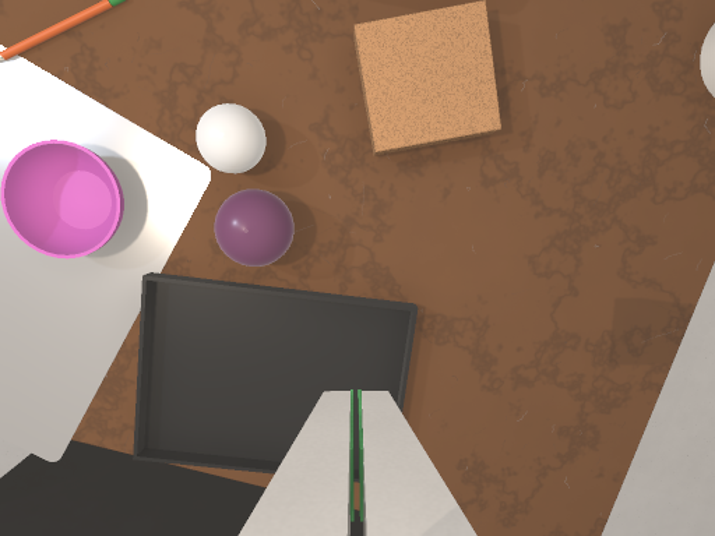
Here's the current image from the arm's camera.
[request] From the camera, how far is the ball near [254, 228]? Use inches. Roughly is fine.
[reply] That's 14 in.
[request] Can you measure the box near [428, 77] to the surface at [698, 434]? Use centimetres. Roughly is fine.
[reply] Best guess: 161 cm.
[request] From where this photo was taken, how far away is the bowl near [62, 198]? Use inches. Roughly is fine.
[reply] I'd say 16 in.
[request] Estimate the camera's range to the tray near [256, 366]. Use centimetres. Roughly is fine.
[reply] That's 43 cm.
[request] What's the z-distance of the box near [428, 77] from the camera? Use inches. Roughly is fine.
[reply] That's 14 in.
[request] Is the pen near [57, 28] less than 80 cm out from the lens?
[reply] yes
